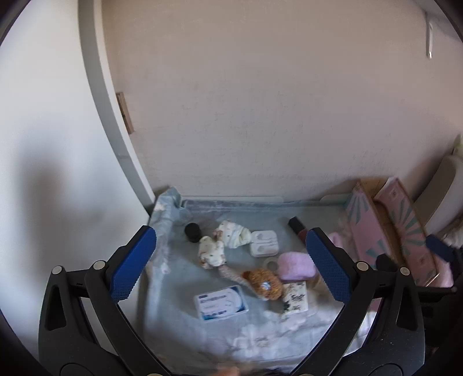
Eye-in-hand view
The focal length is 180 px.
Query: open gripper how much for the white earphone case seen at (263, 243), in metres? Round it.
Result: 0.06 metres
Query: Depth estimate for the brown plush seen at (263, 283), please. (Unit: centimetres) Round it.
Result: 29 centimetres
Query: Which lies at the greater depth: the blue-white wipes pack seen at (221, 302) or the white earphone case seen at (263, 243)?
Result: the white earphone case
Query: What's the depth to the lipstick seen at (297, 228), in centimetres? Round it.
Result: 37 centimetres
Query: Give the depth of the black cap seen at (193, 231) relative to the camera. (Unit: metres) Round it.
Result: 0.39 metres
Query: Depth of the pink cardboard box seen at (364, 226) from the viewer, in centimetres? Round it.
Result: 32 centimetres
